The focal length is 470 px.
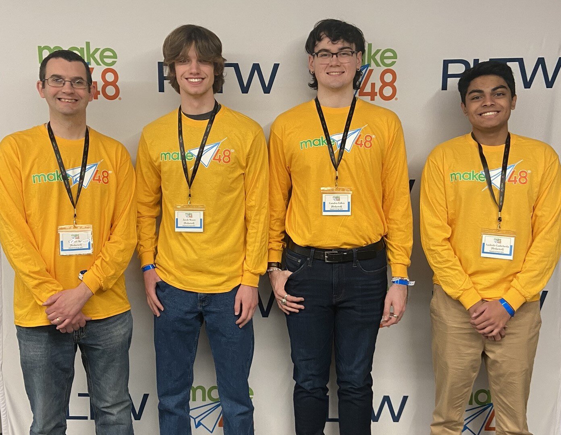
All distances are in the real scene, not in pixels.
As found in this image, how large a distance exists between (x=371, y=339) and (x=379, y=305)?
0.53ft

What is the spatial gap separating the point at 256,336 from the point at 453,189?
132 cm

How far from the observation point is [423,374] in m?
2.64

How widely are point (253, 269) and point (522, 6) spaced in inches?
77.0

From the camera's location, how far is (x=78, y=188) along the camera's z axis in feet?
6.58

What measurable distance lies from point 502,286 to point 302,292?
2.97ft

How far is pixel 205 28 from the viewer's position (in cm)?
220

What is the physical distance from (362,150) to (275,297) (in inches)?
36.0

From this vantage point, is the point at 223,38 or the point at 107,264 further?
the point at 223,38

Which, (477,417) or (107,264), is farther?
(477,417)

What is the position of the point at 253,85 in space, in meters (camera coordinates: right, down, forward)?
(-0.15, -0.71, 2.50)

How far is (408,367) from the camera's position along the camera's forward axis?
8.67 ft

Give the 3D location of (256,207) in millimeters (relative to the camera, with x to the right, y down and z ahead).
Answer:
(-108, -47, 2107)

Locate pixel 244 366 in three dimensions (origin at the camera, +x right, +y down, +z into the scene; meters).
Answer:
(-0.16, 0.68, 2.13)

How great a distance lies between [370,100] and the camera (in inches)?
98.7

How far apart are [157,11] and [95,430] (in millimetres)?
2309

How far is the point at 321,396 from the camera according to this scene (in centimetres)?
220

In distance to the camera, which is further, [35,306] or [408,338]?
[408,338]

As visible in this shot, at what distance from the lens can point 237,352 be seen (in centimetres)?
211

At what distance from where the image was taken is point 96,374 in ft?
6.84

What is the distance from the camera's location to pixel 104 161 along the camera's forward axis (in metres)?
2.08
